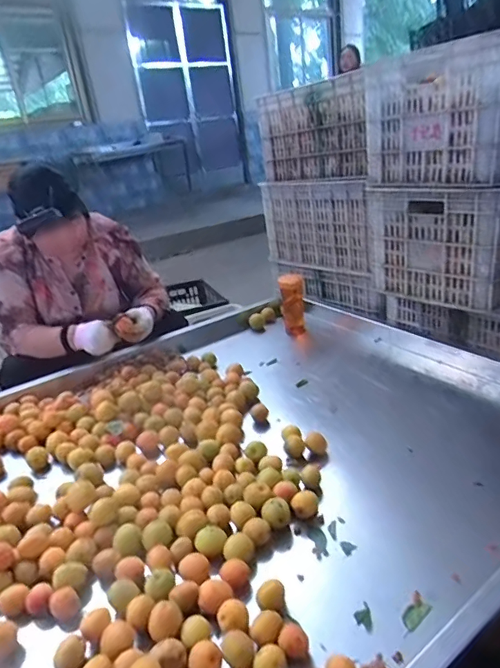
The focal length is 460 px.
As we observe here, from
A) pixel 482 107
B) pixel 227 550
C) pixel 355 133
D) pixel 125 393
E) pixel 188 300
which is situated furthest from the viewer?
pixel 188 300

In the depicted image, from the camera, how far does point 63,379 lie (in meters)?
1.250

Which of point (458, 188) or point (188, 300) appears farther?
point (188, 300)

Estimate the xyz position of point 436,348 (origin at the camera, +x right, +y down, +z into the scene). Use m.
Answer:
(0.457, 0.035, 1.113)

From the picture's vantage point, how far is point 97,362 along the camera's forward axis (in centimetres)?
127.8

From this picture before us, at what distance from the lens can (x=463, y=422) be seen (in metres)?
0.868

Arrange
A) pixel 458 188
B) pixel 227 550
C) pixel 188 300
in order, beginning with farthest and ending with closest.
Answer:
pixel 188 300, pixel 458 188, pixel 227 550

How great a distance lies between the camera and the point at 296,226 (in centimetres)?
150.9

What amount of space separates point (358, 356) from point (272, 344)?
245 millimetres

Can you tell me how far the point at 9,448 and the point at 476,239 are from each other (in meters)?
1.080

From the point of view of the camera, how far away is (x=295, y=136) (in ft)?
4.539

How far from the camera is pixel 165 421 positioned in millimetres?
993

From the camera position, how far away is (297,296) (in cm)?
130.5

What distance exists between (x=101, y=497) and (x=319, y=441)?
392 millimetres

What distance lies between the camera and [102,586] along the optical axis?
685mm

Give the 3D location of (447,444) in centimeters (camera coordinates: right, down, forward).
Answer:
(35.8, 20.0, 82.2)

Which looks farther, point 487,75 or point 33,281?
point 33,281

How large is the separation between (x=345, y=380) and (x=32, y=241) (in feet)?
3.082

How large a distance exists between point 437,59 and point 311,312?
2.492 feet

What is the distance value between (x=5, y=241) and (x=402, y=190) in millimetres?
1065

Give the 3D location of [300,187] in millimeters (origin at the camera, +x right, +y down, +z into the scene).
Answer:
(157, -458, 1431)

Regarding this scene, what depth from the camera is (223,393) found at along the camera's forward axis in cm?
105.5

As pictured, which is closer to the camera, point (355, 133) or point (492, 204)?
point (492, 204)
